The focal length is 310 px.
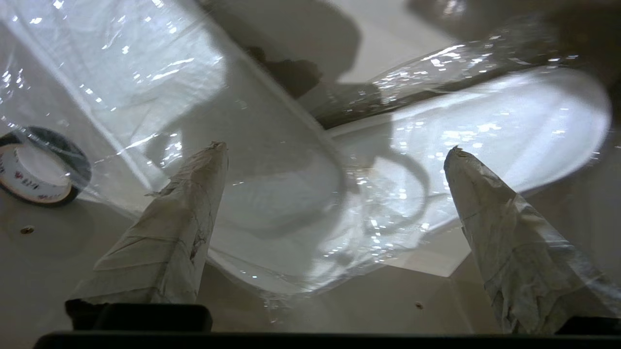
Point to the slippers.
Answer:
(484, 121)

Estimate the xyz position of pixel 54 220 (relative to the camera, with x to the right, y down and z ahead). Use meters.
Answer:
(-0.204, 0.036, 0.244)

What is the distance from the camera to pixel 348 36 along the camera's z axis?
17.9 centimetres

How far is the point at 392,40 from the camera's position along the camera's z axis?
180 mm

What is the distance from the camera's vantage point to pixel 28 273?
0.212 meters

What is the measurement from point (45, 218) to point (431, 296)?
0.348 metres

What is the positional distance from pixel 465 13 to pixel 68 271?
306mm

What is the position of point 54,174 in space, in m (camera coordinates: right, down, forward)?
(-0.194, 0.000, 0.233)

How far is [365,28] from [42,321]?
10.43 inches

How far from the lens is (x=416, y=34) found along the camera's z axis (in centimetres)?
17.7

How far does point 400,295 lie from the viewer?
0.305 metres

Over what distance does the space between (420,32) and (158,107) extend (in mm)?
155

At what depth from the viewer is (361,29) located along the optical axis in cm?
17.6

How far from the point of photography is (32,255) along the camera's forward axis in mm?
221

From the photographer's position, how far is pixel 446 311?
0.302 meters
